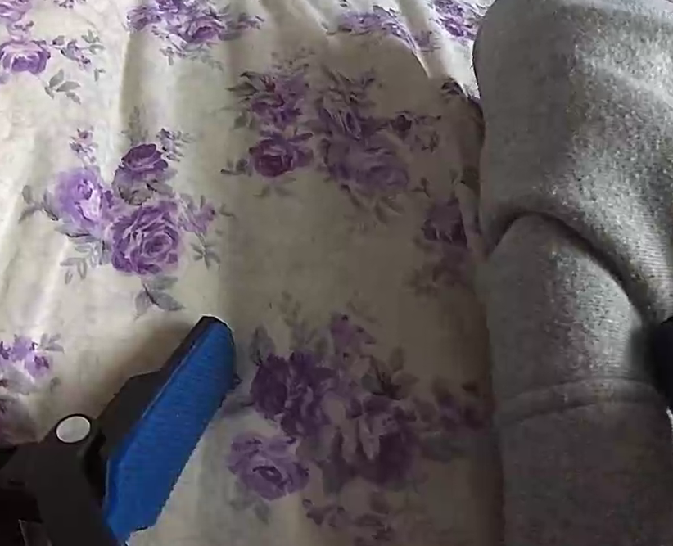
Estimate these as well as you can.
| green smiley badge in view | No |
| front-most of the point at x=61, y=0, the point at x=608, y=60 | The point at x=608, y=60 |
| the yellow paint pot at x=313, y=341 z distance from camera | Can't see any yellow paint pot |
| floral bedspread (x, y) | x=77, y=74 |
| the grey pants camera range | 103 mm |
